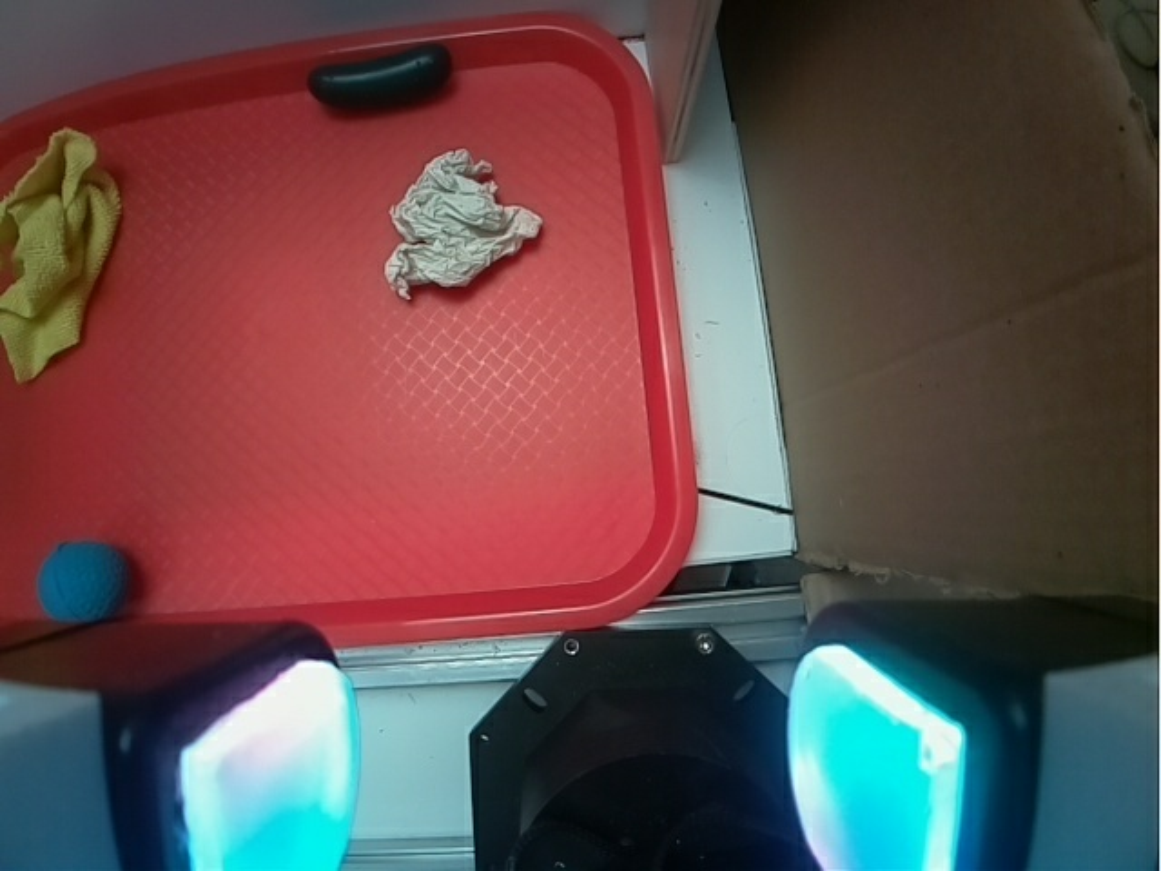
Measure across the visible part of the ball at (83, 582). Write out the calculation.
Physical span ≈ 4.2 cm
Endpoints: (37, 582), (129, 582)
Span in pixels = 129 − 37 = 92 px
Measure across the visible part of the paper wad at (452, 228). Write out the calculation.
Physical span ≈ 7.0 cm
Endpoints: (392, 287), (496, 187)
Span in pixels = √((496 − 392)² + (287 − 187)²) = 144 px
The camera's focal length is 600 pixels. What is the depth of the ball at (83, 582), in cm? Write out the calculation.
Distance = focal length × physical span ÷ span in pixels = 600 × 4.2 ÷ 92 = 27.4 cm
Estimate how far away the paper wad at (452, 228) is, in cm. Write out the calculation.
Distance = focal length × physical span ÷ span in pixels = 600 × 7.0 ÷ 144 = 29.2 cm
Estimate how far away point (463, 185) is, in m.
0.287
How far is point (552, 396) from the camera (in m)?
0.292
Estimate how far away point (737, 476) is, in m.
0.290
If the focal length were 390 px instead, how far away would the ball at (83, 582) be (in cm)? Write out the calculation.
Distance = focal length × physical span ÷ span in pixels = 390 × 4.2 ÷ 92 = 17.8 cm
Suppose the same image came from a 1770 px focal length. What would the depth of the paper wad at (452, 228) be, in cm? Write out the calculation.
Distance = focal length × physical span ÷ span in pixels = 1770 × 7.0 ÷ 144 = 86.0 cm
